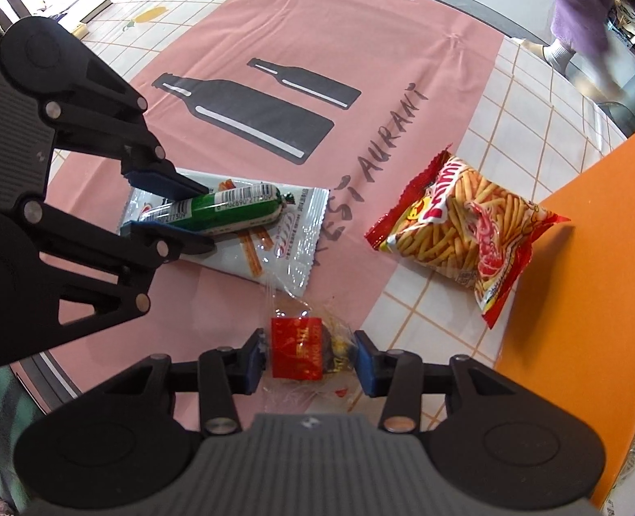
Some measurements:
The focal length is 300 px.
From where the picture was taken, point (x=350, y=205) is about 18.3 cm away.
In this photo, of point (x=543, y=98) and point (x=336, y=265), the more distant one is point (x=543, y=98).
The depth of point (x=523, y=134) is 19.8 cm.
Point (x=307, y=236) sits 17.2 cm from the camera.
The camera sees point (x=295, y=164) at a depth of 19.0 cm.
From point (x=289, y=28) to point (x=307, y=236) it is 21.4 cm.
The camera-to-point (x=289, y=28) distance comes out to 22.8 cm.
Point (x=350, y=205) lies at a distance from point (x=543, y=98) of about 24.5 cm.
